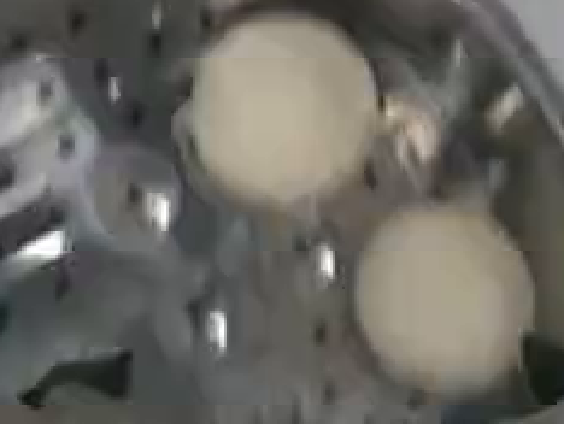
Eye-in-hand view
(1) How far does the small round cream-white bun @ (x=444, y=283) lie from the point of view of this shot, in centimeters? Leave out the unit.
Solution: 29.2
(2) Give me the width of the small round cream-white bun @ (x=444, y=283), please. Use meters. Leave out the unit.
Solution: 0.067
